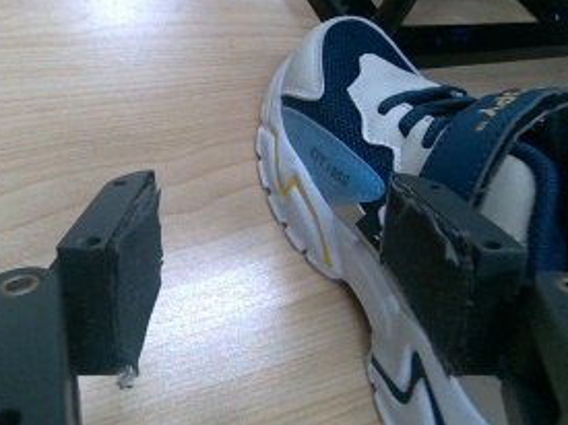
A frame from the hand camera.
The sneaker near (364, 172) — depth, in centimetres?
18.1 cm.
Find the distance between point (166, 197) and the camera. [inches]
7.4 in.
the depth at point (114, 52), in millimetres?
220 mm.
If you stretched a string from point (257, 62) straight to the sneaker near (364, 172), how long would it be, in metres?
0.110 m.
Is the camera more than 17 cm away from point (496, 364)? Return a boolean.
False
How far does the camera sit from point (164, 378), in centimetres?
15.1 cm.
